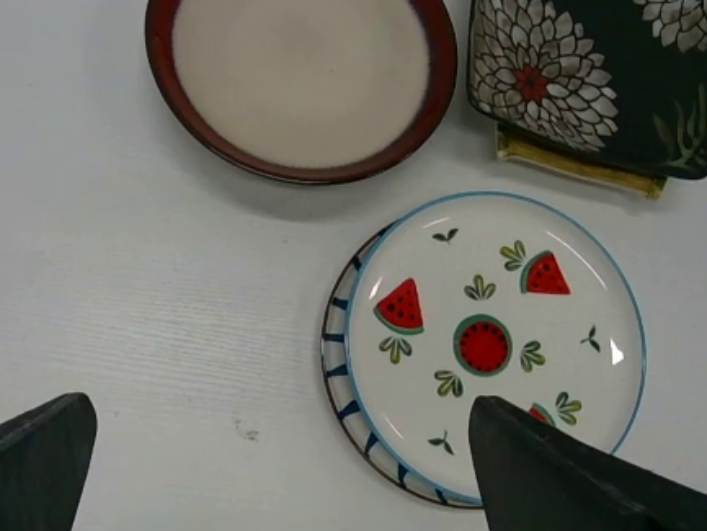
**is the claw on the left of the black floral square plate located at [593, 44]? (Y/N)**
Y

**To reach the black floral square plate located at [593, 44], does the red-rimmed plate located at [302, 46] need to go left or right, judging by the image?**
right

